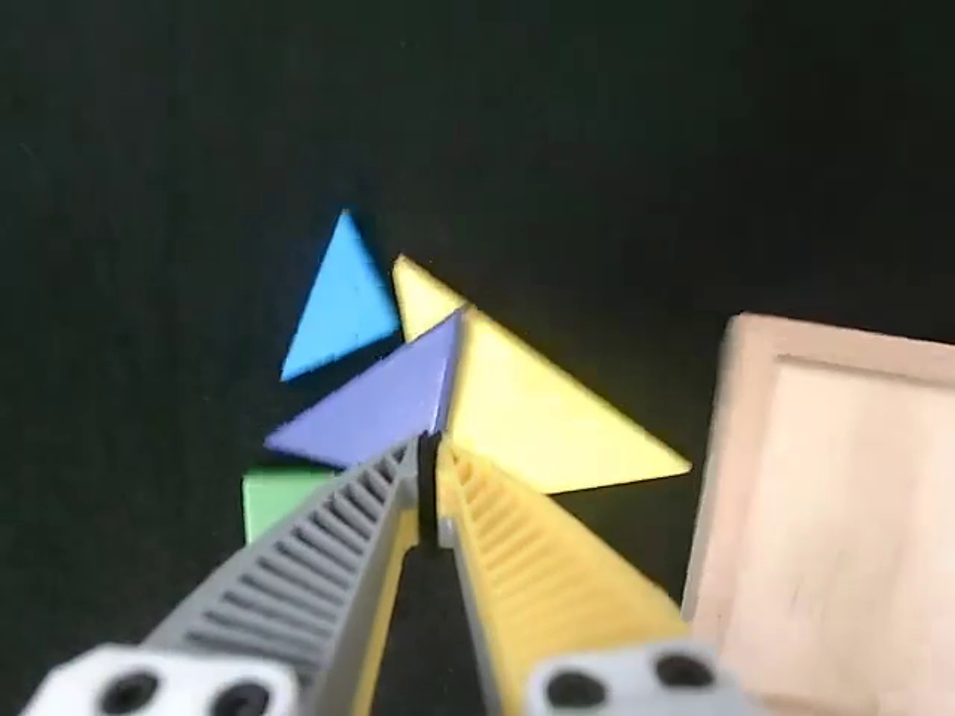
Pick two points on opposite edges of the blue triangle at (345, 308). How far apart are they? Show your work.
True size ≈ 2.4 cm
Opposite edges: (310, 295), (397, 327)
Size in pixels = √((397 − 310)² + (327 − 295)²) = 93 px
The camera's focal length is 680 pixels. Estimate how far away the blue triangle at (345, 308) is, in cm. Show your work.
Depth = focal length × true size / size in pixels = 680 × 2.4 / 93 = 17.5 cm
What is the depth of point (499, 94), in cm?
17.7
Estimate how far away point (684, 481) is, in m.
0.182
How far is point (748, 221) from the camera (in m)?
0.177
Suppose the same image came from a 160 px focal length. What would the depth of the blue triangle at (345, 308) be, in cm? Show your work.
Depth = focal length × true size / size in pixels = 160 × 2.4 / 93 = 4.1 cm
